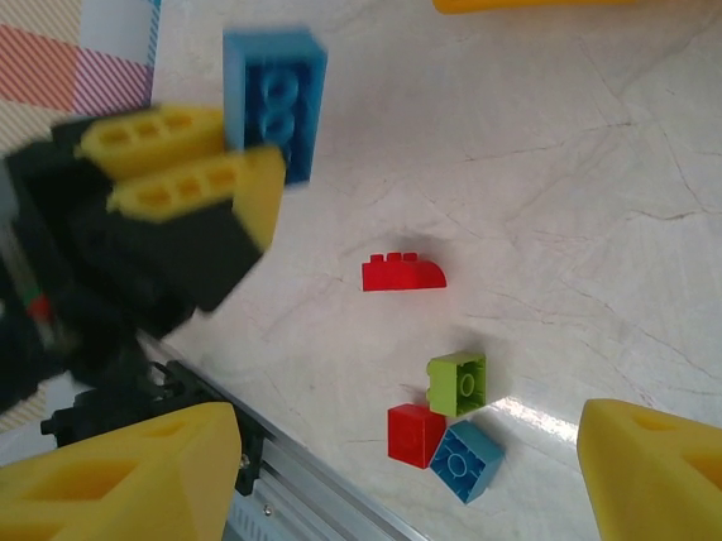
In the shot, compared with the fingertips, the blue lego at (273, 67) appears higher.
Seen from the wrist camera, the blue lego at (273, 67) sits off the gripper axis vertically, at 0.050 m up.
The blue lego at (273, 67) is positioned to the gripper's left.
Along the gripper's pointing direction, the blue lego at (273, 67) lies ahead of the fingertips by 0.116 m.
